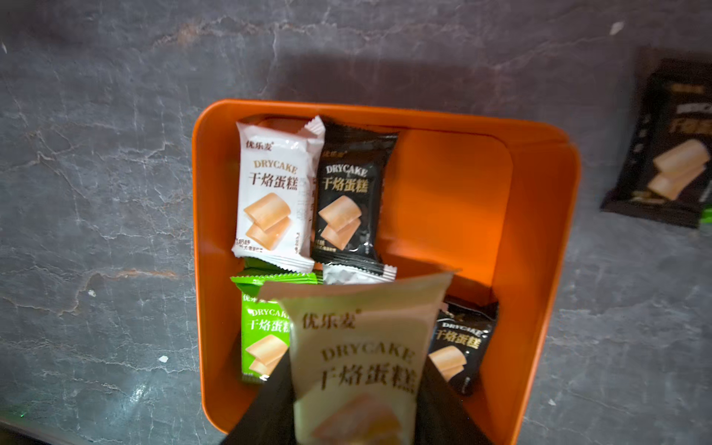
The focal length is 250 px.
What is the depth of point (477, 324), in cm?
16.7
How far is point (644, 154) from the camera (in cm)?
15.0
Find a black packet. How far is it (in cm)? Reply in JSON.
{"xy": [646, 180], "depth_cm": 15.0}
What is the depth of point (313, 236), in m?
0.174
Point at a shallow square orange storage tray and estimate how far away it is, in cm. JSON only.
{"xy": [483, 177], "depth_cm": 17.1}
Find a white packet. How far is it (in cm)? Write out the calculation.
Position in the image: (278, 155)
Edge pixels: (275, 264), (280, 130)
Size in pixels = sqrt((280 - 275)**2 + (264 - 130)**2) = 134 px
Real size ~ 7.9 cm
Distance = focal length * real size / size in pixels = 250 * 7.9 / 134 = 14.7 cm
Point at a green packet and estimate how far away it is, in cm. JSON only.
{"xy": [265, 320], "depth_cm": 16.9}
